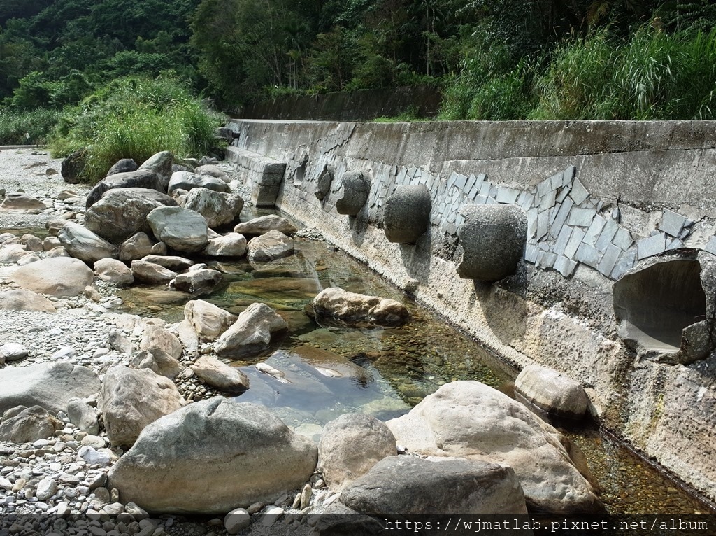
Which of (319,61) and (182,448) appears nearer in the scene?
(182,448)

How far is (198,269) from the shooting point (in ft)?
19.9

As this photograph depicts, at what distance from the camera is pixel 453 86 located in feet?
28.0

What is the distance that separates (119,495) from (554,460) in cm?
183

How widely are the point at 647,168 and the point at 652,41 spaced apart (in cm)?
207

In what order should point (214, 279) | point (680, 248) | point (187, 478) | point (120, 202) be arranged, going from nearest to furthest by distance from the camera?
1. point (187, 478)
2. point (680, 248)
3. point (214, 279)
4. point (120, 202)

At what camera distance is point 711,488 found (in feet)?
8.20

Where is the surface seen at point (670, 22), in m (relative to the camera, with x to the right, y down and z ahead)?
(3.17, -2.49, 6.01)

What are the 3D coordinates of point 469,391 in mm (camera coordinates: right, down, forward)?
(560, 620, 2977)

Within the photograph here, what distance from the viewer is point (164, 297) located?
5531mm

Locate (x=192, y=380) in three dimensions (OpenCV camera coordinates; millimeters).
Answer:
(-1031, 699, 3691)

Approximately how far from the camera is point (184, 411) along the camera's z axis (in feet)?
8.42

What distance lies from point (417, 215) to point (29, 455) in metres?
3.79

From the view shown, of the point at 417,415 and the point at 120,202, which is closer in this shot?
the point at 417,415

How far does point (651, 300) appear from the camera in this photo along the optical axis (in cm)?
308

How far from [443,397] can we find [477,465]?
731mm

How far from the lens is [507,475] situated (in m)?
2.28

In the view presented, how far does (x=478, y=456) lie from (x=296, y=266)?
458 centimetres

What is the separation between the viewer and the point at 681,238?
2871 mm

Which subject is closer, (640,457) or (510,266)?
(640,457)

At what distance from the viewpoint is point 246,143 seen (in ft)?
50.7

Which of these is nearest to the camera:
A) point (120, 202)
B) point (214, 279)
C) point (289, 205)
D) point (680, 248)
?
point (680, 248)

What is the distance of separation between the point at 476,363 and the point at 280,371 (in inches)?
52.9
